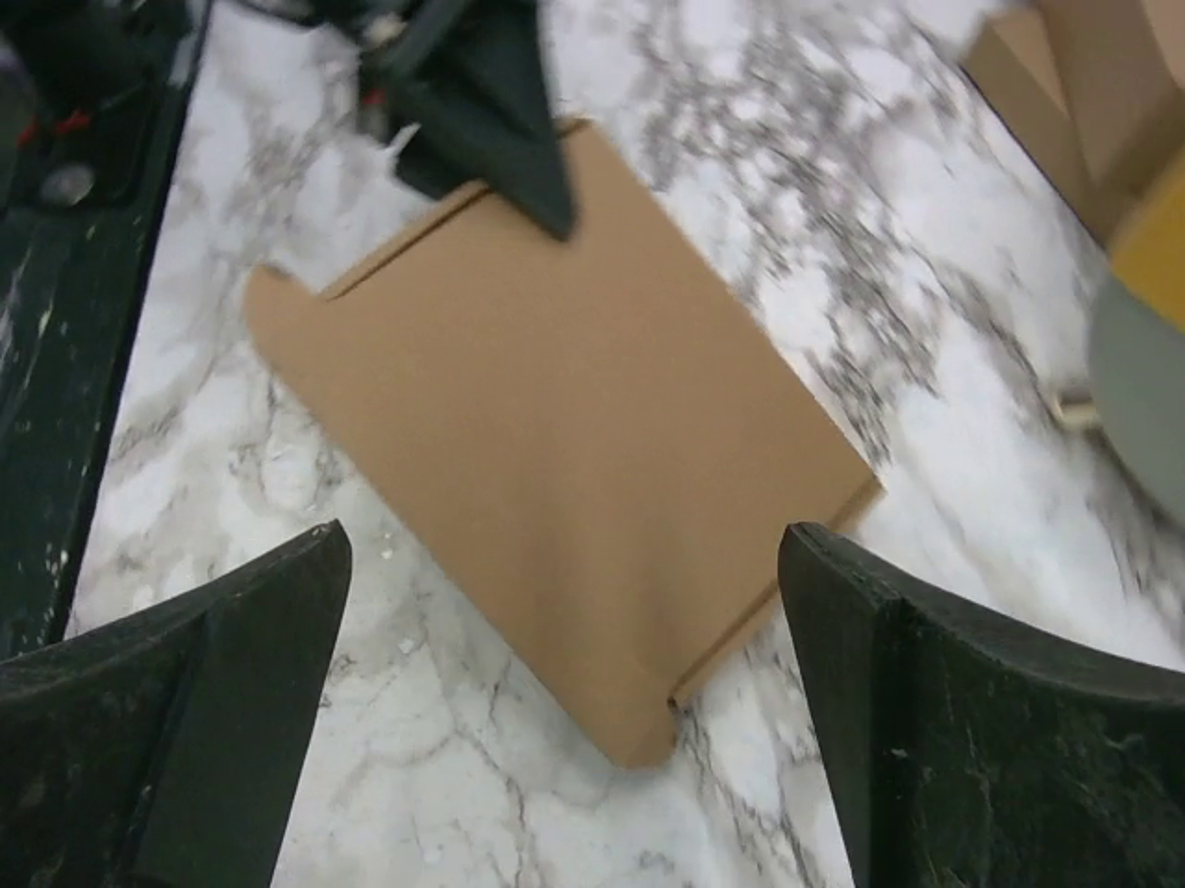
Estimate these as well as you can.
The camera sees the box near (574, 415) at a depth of 27.8 cm.
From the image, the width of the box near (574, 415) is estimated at 20.3 cm.
